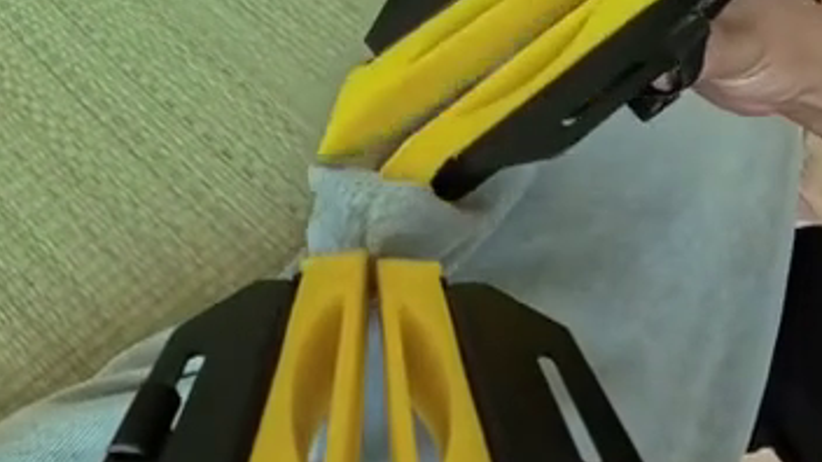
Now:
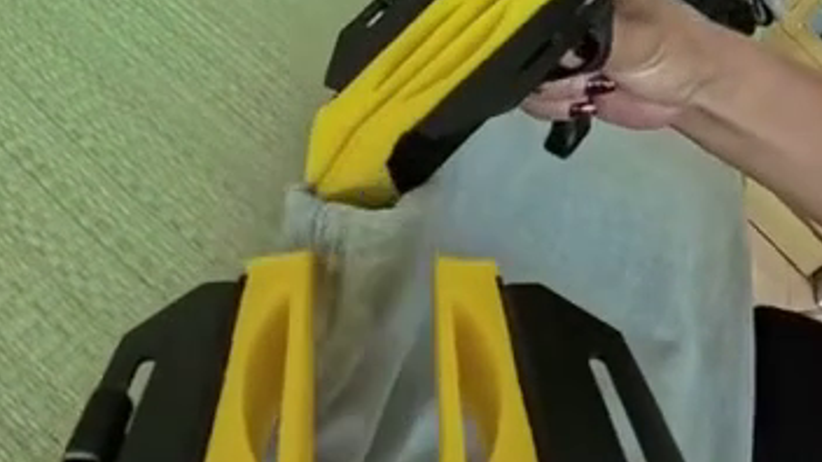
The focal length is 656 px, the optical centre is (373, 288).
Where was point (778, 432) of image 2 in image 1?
[819, 355]
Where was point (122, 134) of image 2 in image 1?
[134, 28]
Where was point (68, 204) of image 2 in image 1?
[75, 87]
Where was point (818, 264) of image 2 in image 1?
out of view
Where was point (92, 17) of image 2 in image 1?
out of view
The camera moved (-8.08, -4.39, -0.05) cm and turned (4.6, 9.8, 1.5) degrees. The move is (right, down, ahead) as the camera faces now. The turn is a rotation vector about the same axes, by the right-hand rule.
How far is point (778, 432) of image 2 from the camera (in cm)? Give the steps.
In image 1: (819, 355)
Lens distortion: too large to triangulate
Depth by eye ≈ 52.3 cm
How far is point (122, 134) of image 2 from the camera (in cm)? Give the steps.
In image 1: (134, 28)
Lens distortion: too large to triangulate
Depth by eye ≈ 40.3 cm
